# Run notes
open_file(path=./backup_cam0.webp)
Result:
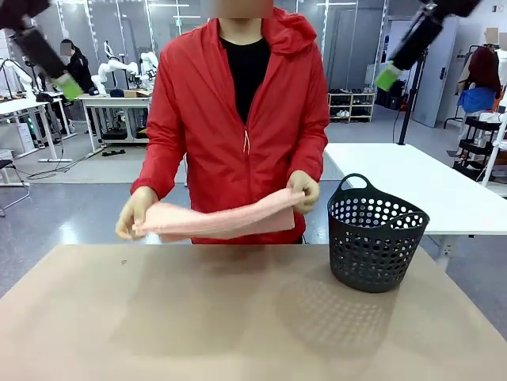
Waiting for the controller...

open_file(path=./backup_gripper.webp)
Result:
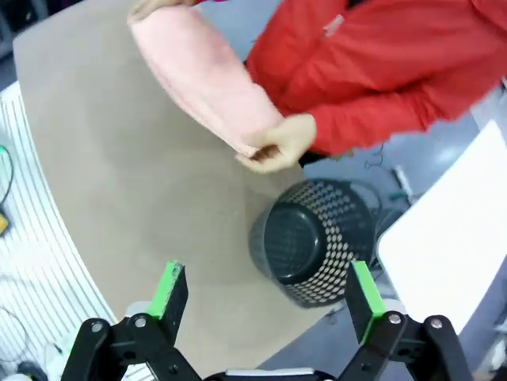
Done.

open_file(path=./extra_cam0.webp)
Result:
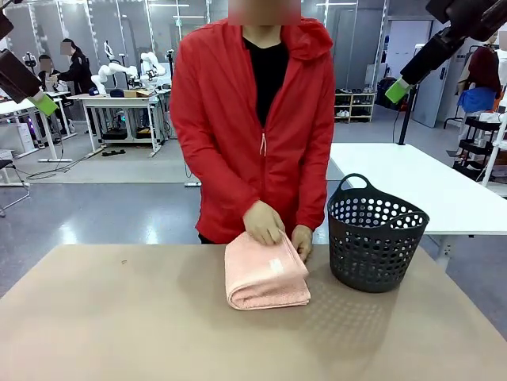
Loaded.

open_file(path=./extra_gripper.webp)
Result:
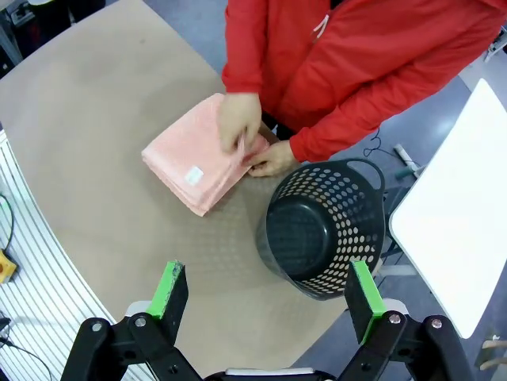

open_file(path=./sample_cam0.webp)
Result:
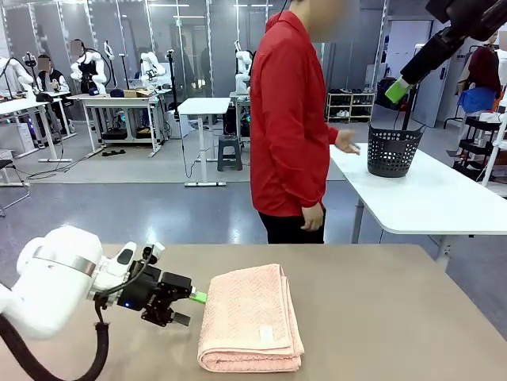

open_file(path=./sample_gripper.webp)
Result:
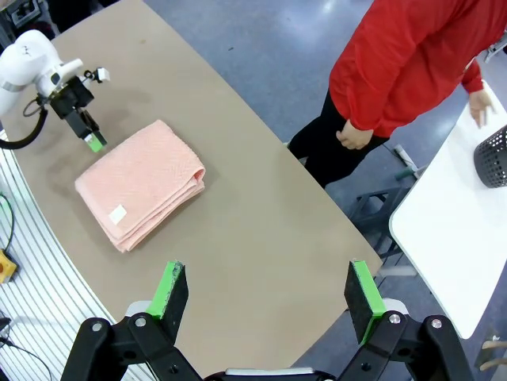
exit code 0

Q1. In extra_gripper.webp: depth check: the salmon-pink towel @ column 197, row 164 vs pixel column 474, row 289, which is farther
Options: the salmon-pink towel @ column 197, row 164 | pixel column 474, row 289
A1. pixel column 474, row 289

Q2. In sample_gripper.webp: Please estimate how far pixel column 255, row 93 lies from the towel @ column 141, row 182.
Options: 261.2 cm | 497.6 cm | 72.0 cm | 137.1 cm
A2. 137.1 cm

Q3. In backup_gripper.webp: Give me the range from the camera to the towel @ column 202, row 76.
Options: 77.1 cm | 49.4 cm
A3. 49.4 cm

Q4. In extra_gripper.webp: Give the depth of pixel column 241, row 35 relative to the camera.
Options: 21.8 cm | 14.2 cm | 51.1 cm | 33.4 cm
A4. 51.1 cm

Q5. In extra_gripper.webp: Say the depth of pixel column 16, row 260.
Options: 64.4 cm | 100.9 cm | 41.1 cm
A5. 64.4 cm

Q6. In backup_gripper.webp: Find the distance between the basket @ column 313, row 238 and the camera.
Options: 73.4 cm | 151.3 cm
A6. 73.4 cm

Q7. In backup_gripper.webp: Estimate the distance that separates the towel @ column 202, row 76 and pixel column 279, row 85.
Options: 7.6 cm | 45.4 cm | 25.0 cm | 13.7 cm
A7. 25.0 cm

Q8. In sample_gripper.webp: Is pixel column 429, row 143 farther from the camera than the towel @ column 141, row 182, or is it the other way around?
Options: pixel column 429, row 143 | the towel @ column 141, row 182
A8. pixel column 429, row 143

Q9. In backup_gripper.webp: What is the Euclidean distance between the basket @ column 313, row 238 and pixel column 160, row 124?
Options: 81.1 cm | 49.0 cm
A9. 49.0 cm

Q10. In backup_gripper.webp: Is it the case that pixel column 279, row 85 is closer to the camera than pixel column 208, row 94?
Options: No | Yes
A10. No

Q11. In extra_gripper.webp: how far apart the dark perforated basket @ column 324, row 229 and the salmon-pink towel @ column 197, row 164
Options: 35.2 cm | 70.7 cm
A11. 35.2 cm

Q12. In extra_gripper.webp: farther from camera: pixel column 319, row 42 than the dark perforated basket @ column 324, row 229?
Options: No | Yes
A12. No

